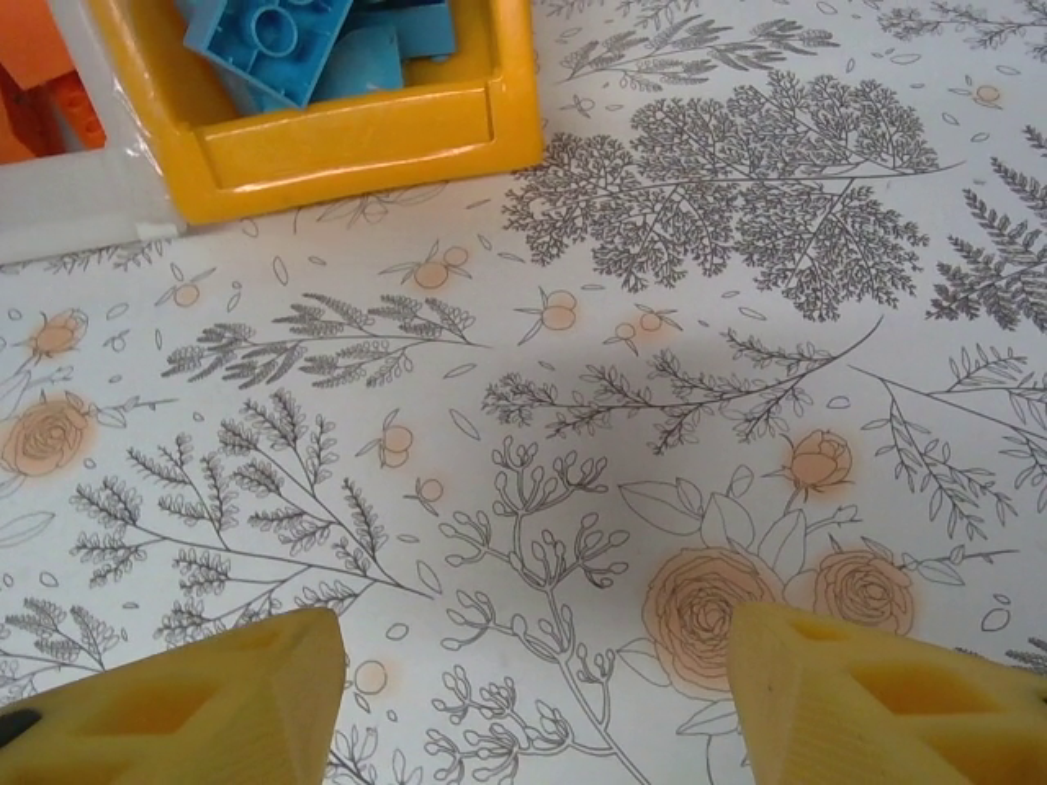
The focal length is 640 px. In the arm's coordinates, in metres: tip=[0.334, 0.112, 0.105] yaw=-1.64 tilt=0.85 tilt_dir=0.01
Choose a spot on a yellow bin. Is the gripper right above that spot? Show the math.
Yellow bin: at (463, 121)
Spot straight below the gripper: (564, 651)
Gap right in the picture ≈ -0.024 m
Gap up in the picture ≈ 0.154 m
Picture right, in the arm's axes = (cos(yaw), sin(yaw)) = (cos(-1.64), sin(-1.64)) = (-0.069, -0.998)
Picture up, in the arm's axes = (-sin(yaw), cos(yaw)) = (0.998, -0.069)
Move = gap right * picture right + gap up * picture up = -0.024 * (-0.069, -0.998) + 0.154 * (0.998, -0.069) = (0.155, 0.013) m
New position = tip + move = (0.334, 0.112) + (0.155, 0.013) = (0.489, 0.125) m
Distance to move = sqrt(0.155^2 + 0.013^2) = 0.156 m
Lined up (within 0.02 m)? 0.156 >= 0.02, so no
